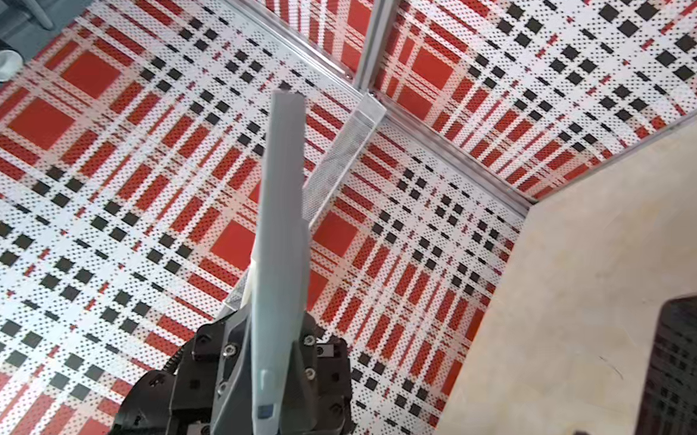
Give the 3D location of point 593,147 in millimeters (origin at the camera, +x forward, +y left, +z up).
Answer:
(665, -447, 122)

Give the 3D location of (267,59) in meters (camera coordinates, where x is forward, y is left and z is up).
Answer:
(0.911, 0.157, 0.311)

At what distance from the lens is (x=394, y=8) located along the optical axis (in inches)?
26.11

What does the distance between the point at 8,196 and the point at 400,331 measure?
2.288ft

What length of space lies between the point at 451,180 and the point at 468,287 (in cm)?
23.2

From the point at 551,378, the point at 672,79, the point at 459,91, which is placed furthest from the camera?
the point at 459,91

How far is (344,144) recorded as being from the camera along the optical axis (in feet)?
2.719

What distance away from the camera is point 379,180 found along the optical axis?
878 millimetres

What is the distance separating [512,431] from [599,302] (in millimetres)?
194

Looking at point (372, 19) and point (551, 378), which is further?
point (372, 19)

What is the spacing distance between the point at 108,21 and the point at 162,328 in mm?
557

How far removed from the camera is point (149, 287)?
776mm

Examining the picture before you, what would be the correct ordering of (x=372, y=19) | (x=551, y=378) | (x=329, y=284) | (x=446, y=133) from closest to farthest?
(x=551, y=378) → (x=372, y=19) → (x=329, y=284) → (x=446, y=133)

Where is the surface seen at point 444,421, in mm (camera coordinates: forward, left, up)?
(679, -173, -340)

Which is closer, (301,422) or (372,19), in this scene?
(301,422)

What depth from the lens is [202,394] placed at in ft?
0.821

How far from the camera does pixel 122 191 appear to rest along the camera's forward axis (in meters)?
0.812

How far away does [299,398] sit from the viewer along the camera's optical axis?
218 millimetres

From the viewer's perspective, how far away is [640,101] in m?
0.547

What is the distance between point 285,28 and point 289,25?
0.50 inches

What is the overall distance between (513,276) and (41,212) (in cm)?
82.7

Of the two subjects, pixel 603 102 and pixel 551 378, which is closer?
pixel 551 378

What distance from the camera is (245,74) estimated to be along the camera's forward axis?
896mm
